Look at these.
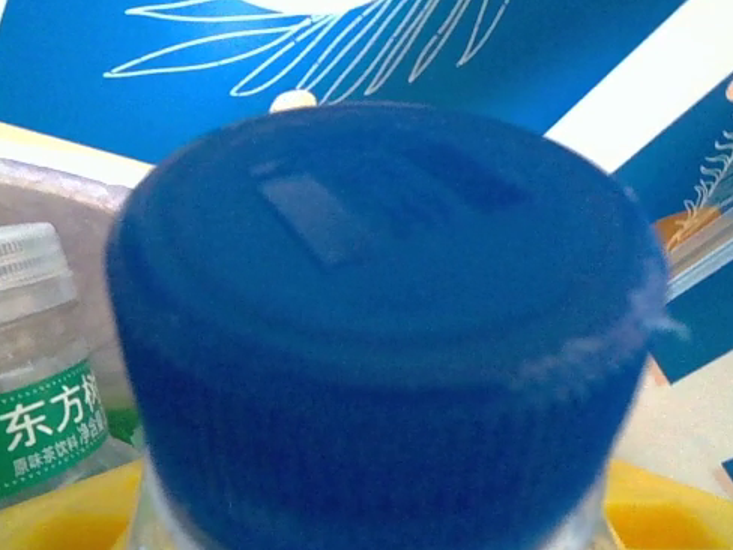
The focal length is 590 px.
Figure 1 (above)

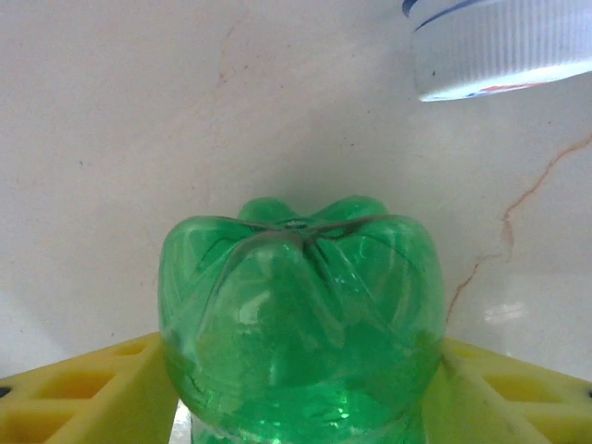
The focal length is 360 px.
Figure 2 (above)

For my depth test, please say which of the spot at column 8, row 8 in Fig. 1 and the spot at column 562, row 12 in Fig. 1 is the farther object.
The spot at column 562, row 12 in Fig. 1

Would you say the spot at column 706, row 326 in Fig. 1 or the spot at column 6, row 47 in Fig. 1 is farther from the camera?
The spot at column 706, row 326 in Fig. 1

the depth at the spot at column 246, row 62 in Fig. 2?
10.3 centimeters

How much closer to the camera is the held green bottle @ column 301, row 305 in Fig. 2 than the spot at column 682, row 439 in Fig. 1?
72.3 centimeters

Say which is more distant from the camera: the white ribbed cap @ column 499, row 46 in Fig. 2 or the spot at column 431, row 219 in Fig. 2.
The spot at column 431, row 219 in Fig. 2

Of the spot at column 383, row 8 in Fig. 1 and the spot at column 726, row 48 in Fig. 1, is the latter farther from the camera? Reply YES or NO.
YES

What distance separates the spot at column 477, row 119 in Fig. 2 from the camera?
9.7 centimeters

